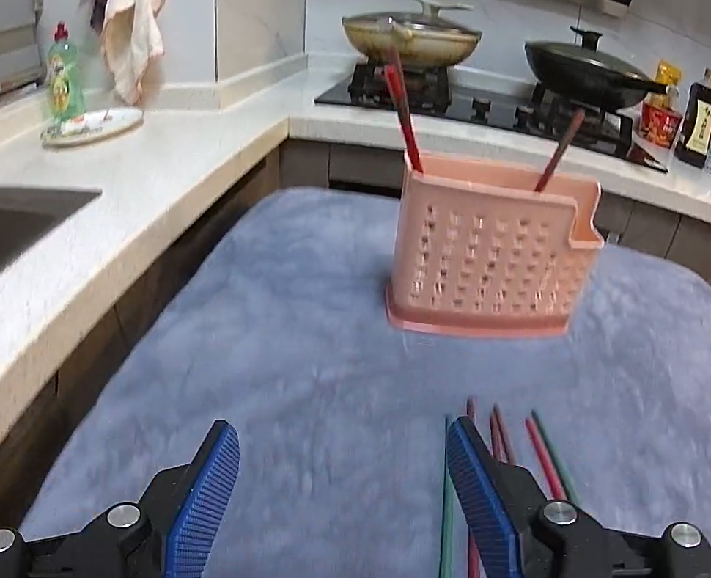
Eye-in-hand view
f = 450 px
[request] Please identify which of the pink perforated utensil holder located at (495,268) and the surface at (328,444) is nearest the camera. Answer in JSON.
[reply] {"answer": "surface at (328,444)"}
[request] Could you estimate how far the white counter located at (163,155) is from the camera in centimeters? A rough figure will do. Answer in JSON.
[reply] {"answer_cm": 58}
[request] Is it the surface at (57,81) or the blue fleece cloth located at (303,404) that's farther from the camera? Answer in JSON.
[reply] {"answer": "surface at (57,81)"}
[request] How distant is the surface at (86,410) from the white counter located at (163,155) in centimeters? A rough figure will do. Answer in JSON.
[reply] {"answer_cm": 38}
